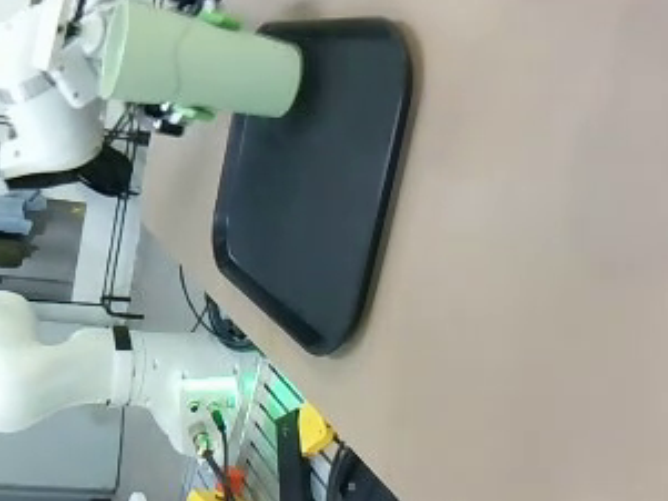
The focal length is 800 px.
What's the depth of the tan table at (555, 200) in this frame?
Around 16.9 in.
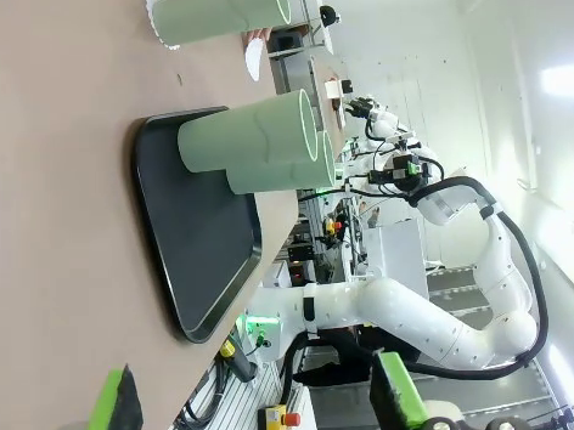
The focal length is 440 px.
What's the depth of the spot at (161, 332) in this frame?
Around 16.9 in.
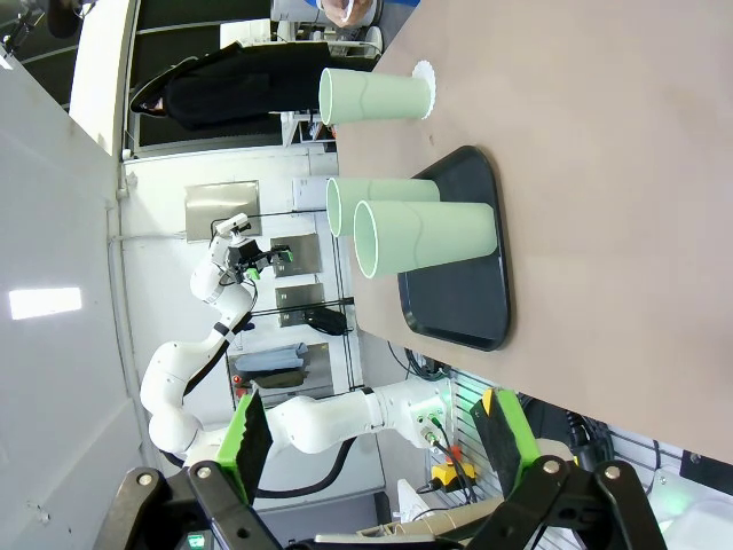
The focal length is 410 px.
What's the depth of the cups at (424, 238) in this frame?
Around 17.3 in.
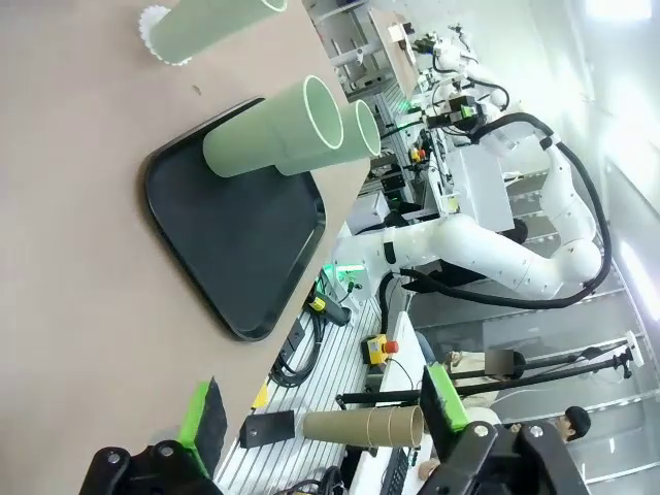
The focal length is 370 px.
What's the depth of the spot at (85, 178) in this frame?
Around 11.4 in.
